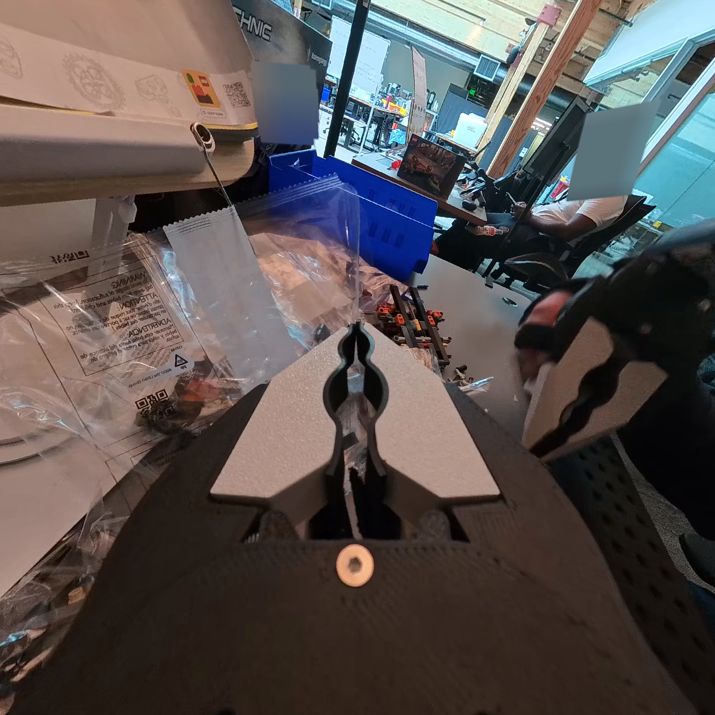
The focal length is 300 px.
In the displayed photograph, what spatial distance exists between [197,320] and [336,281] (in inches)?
4.77

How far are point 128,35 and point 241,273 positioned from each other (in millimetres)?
124

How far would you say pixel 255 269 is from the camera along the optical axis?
131mm

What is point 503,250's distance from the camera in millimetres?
1722

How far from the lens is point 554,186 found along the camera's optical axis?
257.5cm

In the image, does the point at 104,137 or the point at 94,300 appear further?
the point at 94,300

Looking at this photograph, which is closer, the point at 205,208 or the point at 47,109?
the point at 47,109

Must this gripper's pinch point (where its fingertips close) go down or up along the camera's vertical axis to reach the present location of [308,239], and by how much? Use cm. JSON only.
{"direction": "up", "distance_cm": 7.0}

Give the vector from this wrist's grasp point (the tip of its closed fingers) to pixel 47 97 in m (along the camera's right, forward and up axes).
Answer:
(-0.112, -0.044, 0.078)

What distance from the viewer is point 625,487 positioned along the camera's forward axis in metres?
0.303

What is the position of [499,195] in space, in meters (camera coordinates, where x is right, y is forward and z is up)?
(1.170, 2.477, 1.339)

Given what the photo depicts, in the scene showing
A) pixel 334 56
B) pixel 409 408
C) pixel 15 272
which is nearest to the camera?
pixel 409 408

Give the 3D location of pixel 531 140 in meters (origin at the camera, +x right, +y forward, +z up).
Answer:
(2.586, 4.465, 3.234)

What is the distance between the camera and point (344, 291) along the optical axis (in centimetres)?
33.4

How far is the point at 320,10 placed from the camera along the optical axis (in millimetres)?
4797

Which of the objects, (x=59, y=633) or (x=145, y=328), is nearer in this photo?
(x=59, y=633)

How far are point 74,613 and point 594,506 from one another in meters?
0.363

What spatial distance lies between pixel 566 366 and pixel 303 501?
20.5cm

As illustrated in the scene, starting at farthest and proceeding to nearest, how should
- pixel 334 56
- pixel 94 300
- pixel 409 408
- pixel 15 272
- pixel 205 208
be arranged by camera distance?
pixel 334 56
pixel 205 208
pixel 15 272
pixel 94 300
pixel 409 408

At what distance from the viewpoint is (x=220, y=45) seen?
0.171 metres

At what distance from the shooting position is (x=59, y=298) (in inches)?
10.44

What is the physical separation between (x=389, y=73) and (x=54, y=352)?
6345 mm

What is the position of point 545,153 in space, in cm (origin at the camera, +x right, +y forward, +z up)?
(89.5, 143.0, 97.0)

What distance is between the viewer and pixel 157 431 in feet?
0.685

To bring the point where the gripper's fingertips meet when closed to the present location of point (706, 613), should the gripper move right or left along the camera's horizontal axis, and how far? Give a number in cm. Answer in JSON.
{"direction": "right", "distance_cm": 40.3}

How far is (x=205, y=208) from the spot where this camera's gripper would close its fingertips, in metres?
0.396

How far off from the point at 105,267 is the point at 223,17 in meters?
0.169
